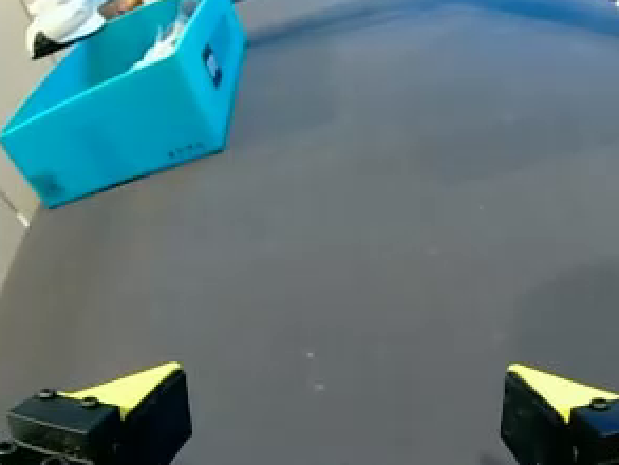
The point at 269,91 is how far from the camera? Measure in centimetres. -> 61.0 centimetres.
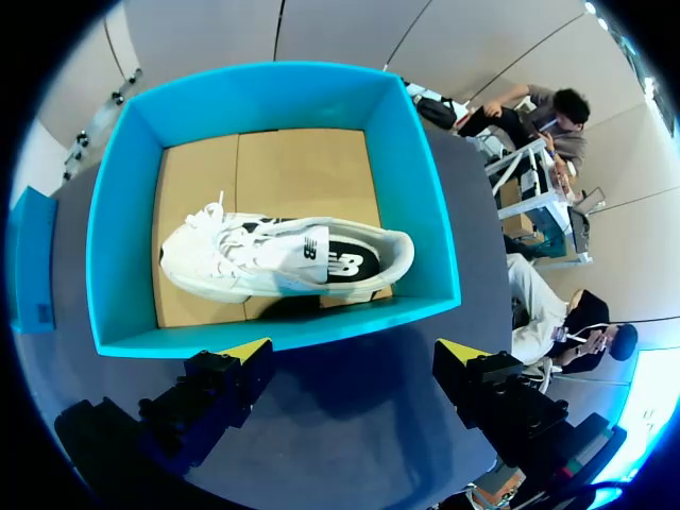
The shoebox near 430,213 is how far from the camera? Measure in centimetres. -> 22.4 centimetres.
